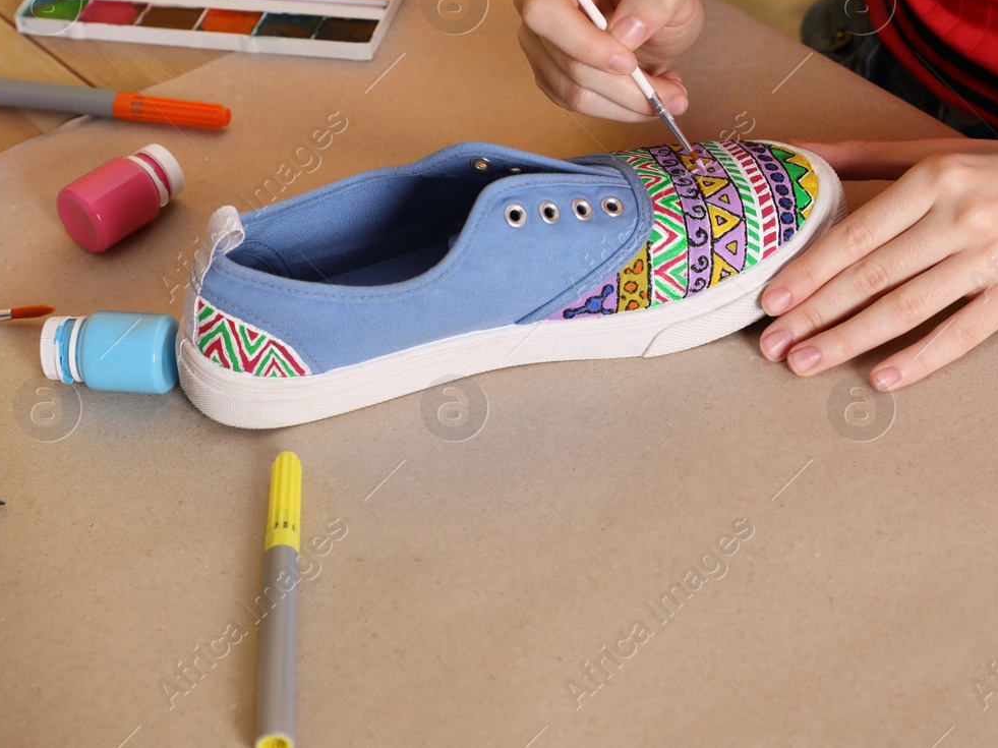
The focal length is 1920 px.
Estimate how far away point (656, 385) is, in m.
0.726
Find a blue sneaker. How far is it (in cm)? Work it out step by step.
Position in the image: (486, 268)
Edges: (178, 337), (842, 199)
Size in the image = √((842 − 178)² + (337 − 199)²) = 678 px
Actual size ≈ 25.5 cm
Depth = focal length × actual size ÷ size in the image = 1920 × 25.5 ÷ 678 = 72.2 cm
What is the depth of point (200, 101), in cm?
84.6
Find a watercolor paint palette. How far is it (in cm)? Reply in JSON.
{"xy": [213, 1], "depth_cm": 89.6}
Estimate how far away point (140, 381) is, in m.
0.713
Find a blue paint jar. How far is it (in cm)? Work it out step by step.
Position in the image: (112, 351)
Edges: (40, 345), (177, 356)
Size in the image = √((177 − 40)² + (356 − 345)²) = 137 px
Actual size ≈ 5.1 cm
Depth = focal length × actual size ÷ size in the image = 1920 × 5.1 ÷ 137 = 71.5 cm
